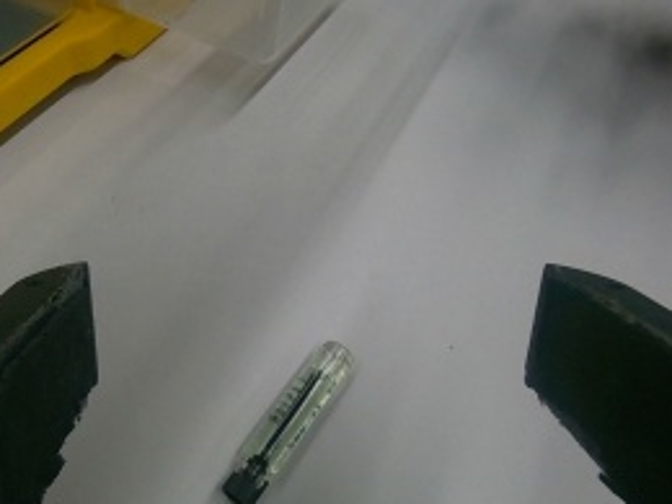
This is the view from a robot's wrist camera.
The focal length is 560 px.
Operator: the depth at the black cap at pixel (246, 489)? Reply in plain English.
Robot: Close to 13.6cm.
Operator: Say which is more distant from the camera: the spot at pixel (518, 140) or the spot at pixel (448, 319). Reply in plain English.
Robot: The spot at pixel (518, 140), it's more distant.
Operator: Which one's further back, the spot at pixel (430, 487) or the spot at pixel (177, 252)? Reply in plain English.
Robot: That's the spot at pixel (177, 252).
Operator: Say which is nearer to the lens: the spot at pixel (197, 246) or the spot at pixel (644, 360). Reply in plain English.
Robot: The spot at pixel (644, 360) is closer.
